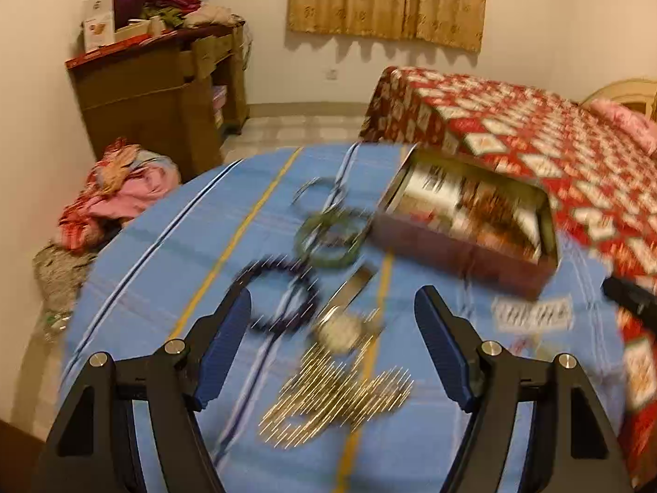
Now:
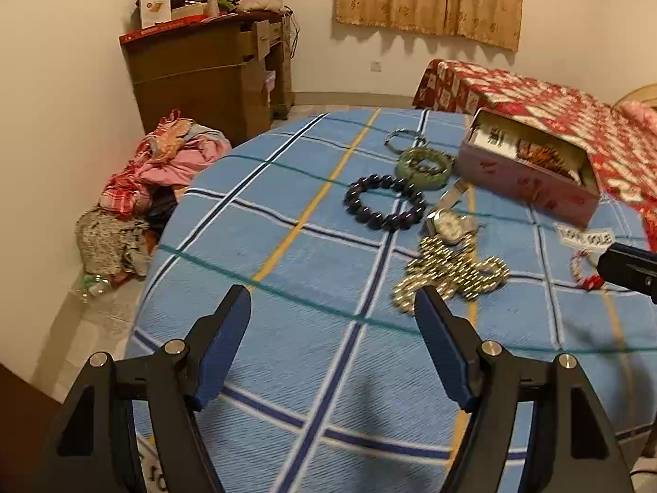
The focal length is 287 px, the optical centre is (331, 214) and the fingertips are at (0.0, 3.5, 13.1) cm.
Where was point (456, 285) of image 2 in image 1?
[336, 413]
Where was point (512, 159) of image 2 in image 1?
[448, 215]
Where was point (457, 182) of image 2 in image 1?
[365, 263]
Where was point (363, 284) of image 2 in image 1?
[231, 407]
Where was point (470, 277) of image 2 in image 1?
[356, 402]
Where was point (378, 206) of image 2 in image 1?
[262, 304]
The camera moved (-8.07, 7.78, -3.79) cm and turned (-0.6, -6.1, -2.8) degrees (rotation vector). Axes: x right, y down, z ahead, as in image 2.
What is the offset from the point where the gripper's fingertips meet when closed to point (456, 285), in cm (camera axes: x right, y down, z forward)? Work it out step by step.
In image 1: (336, 413)
Lens distortion: too large to triangulate
Estimated depth ≈ 19.5 cm
Right of the camera ≈ 9.3 cm
Down from the camera ≈ 5.3 cm
Offset = (right, down, depth) - fingertips = (9.3, 5.3, 19.5) - (0.0, 3.5, 13.1) = (9.3, 1.8, 6.4) cm
Between the fingers? no
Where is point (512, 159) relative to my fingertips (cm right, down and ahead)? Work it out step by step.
In image 1: (448, 215)
Lens distortion: too large to triangulate
Estimated depth ≈ 27.4 cm
Right of the camera ≈ 20.6 cm
Down from the camera ≈ -6.3 cm
Offset = (right, down, depth) - fingertips = (20.6, -6.3, 27.4) - (0.0, 3.5, 13.1) = (20.6, -9.8, 14.3) cm
Between the fingers? no
